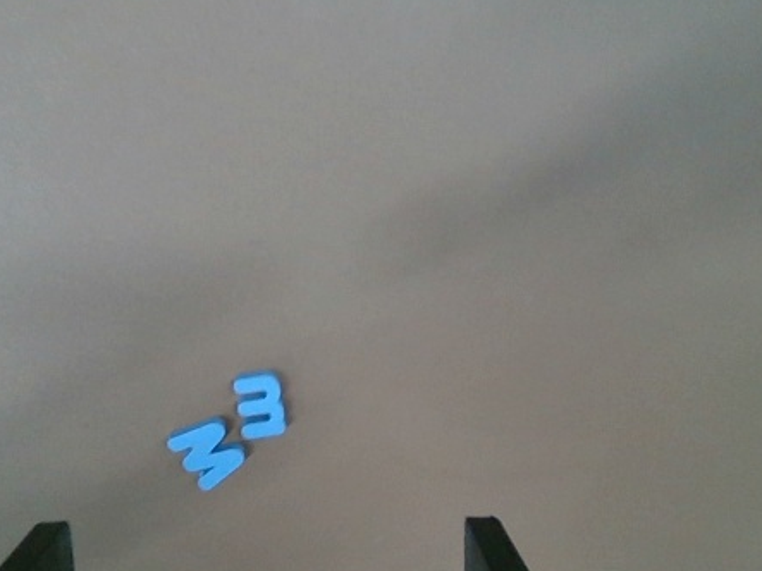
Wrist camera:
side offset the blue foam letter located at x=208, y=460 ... 0.044 metres to the left
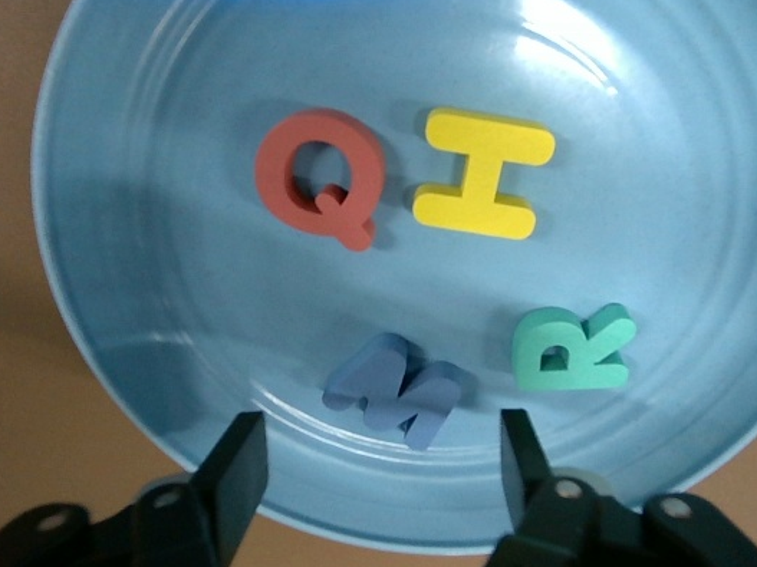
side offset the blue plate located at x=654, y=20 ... 0.065 metres to the right
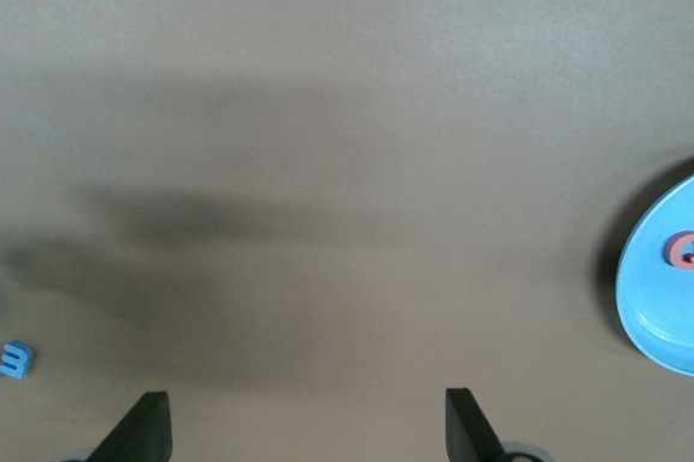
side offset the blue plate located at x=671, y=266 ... 0.290 metres to the right
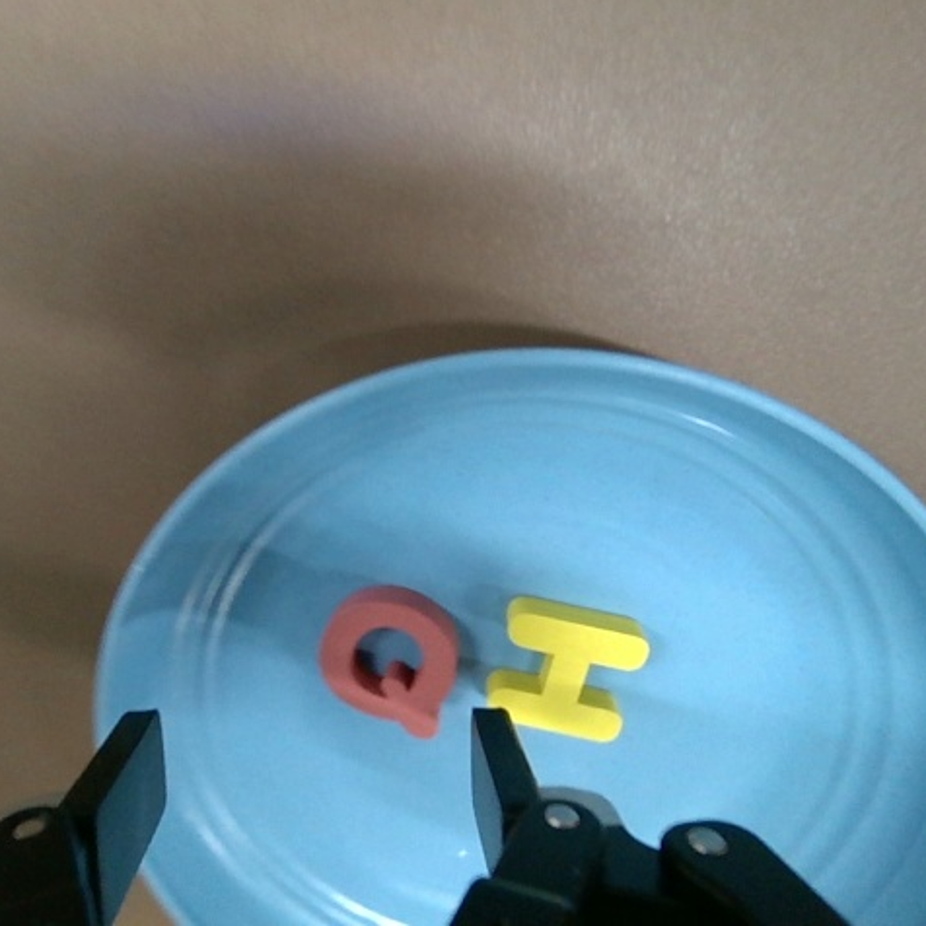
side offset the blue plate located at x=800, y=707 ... 0.112 metres to the right
